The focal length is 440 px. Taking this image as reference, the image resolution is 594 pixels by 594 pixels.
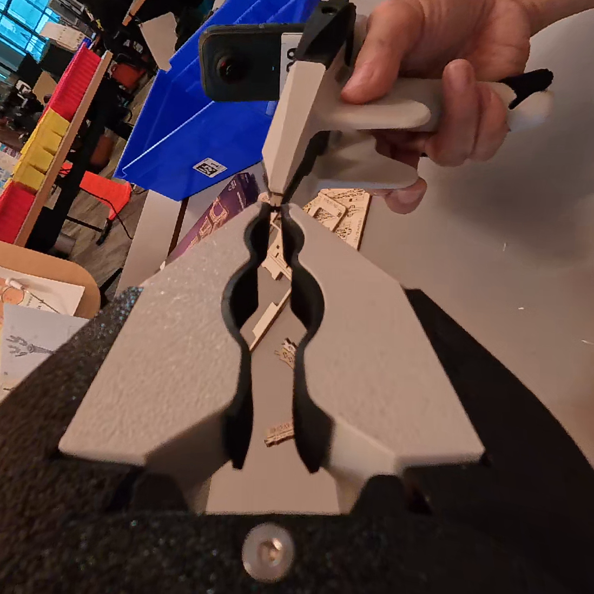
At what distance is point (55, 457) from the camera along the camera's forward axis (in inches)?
2.55

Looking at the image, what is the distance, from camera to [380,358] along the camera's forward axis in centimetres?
8.3

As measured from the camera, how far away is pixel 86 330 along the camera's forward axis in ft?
0.28

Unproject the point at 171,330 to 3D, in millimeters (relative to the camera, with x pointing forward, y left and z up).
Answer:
(86, 25, -6)

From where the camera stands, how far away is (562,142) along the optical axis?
0.26 metres

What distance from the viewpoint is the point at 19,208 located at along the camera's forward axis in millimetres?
1636

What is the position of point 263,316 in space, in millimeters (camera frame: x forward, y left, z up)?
(391, 31, -14)

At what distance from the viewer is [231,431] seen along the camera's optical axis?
7.4 centimetres

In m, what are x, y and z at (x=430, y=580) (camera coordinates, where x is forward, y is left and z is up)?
(0.052, -0.014, -0.030)

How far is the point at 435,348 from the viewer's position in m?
0.09

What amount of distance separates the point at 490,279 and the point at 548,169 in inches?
2.90

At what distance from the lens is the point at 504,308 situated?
24.9 centimetres

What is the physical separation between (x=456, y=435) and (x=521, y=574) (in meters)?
0.02

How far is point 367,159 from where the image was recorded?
197mm
